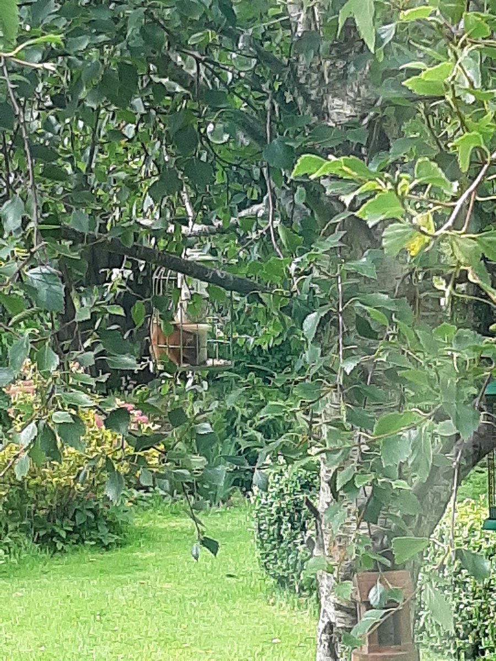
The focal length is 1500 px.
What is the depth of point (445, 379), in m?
2.29
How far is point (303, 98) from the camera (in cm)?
301.2
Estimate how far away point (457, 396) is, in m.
2.29
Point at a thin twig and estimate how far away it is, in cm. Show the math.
Position in the image: (453, 502)
Edges: (453, 561), (460, 448)
Apparent span = sqrt((460 - 453)^2 + (561 - 448)^2) = 113 px
Actual span: about 18.1 cm
Distance from the camera = focal length * actual span / apparent span = 1500 * 18.1 / 113 = 240.3 cm
